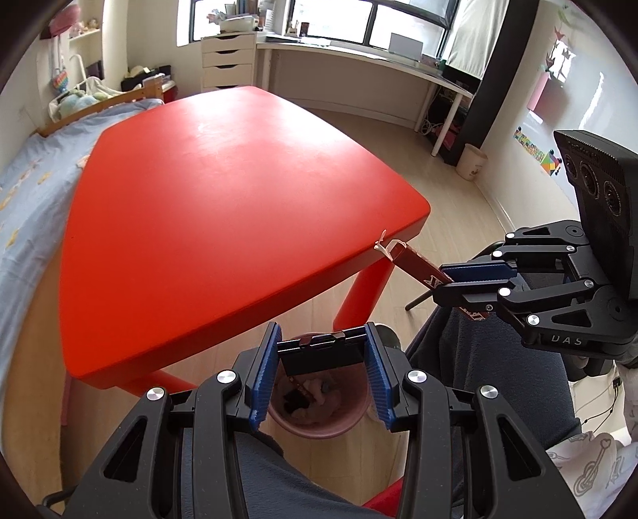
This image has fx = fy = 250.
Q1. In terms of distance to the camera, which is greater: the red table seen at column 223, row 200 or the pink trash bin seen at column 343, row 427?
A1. the pink trash bin

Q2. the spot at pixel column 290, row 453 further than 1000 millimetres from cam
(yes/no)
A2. no

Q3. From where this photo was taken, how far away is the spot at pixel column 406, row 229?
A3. 298 millimetres

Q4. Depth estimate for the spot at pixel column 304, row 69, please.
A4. 1458 millimetres

